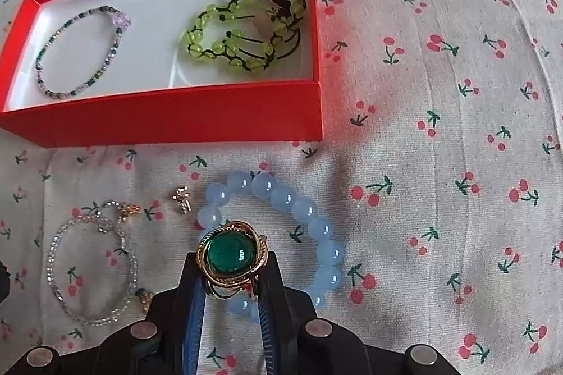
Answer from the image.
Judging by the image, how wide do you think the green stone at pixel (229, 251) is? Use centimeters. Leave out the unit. 1.5
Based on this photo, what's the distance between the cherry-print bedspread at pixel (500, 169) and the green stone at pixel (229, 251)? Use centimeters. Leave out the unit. 13.1
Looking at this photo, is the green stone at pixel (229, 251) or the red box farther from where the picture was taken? red box
